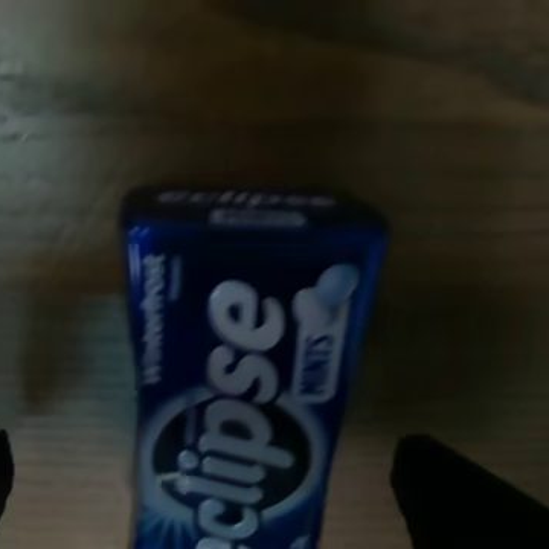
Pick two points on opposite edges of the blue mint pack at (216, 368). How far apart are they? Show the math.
Actual size ≈ 3.2 cm
Edges: (138, 368), (354, 368)
Size in the image = 354 - 138 = 216 px
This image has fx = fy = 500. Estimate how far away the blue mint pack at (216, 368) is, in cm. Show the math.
Distance = focal length × actual size / size in the image = 500 × 3.2 / 216 = 7.4 cm
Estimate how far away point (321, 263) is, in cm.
6.7
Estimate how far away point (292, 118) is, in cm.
8.4
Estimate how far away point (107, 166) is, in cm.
8.7
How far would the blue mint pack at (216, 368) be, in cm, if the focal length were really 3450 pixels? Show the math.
Distance = focal length × actual size / size in the image = 3450 × 3.2 / 216 = 51.1 cm
